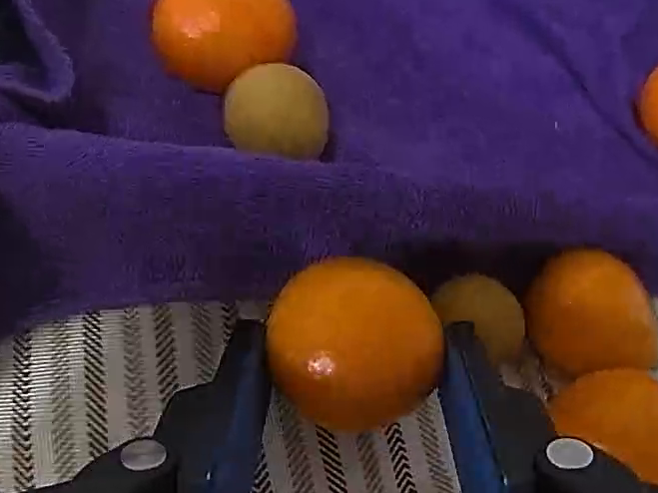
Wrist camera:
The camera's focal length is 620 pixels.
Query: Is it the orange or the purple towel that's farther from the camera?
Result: The purple towel
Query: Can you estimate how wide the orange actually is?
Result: About 3.3 centimetres
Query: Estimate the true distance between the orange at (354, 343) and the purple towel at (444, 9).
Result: About 17.7 centimetres
